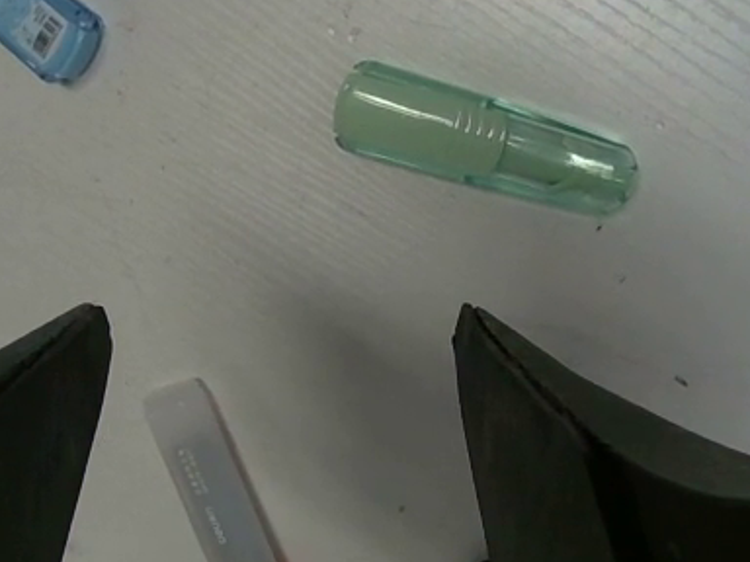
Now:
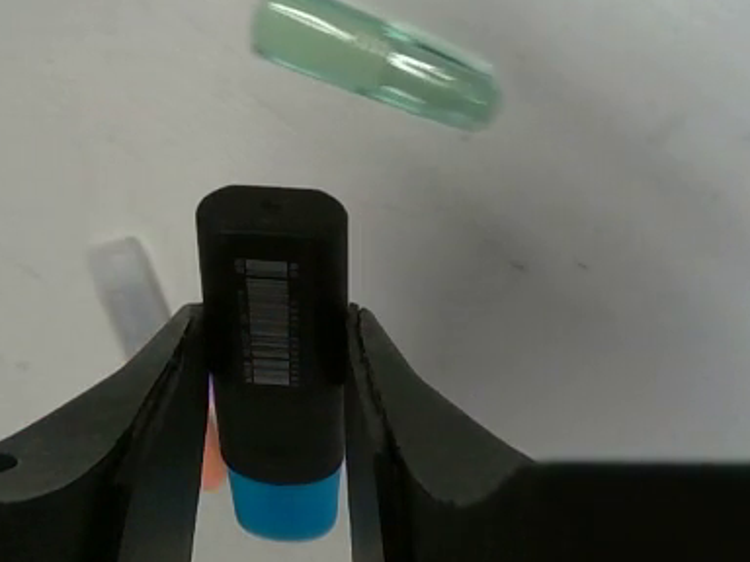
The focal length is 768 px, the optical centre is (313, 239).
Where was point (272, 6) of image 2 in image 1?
[356, 94]
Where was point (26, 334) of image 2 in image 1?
hidden
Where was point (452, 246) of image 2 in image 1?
[593, 362]
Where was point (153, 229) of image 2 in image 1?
[221, 368]
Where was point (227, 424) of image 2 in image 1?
moved
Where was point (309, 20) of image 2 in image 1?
[403, 102]
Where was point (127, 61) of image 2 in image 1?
[187, 172]
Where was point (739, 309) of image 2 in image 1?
out of view
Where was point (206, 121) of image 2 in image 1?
[281, 234]
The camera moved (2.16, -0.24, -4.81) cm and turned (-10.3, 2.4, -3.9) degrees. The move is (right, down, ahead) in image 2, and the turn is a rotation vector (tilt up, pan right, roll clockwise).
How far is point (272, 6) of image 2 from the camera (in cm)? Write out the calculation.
In image 1: (356, 94)
Lens distortion: small
Without the rotation = (356, 94) rotated by (10.3, -2.4, 3.9) degrees = (340, -53)
Shift in x = 340 - 272 = 68 px
Pixels from centre = 340 - 313 = 27 px
Depth = (focal length * move right - pixels from centre * move ahead) / shift = (768 * 2.16 - 27 * (-4.81)) / 68 = (1658.88 - (-129.87)) / 68 = 1788.75 / 68 = 26.3 cm
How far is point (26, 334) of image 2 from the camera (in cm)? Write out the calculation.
In image 1: hidden, so can't triangulate
Depth: about 35.7 cm
